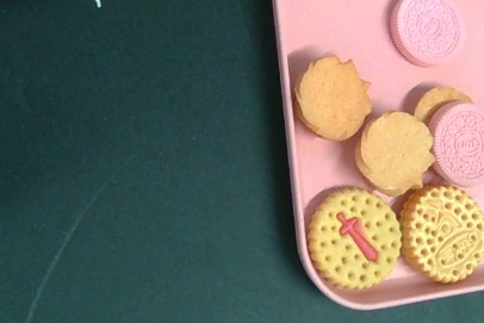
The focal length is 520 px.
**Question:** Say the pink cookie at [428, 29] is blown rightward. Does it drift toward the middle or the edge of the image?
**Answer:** the edge

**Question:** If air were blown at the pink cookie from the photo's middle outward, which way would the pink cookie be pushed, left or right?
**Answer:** right

